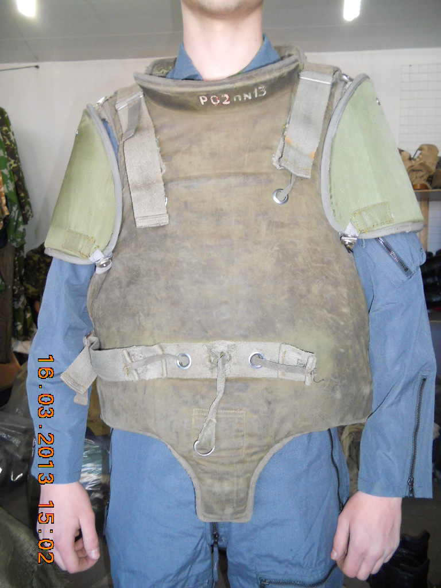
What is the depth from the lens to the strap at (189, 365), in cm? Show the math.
Edges: (61, 380), (316, 357)
Real size across the line of sight: about 37.0 cm
Apparent size = sqrt((316 - 61)^2 + (380 - 357)^2) = 256 px
Focal length: about 460 px
Distance from the camera = focal length * real size / apparent size = 460 * 37.0 / 256 = 66.5 cm
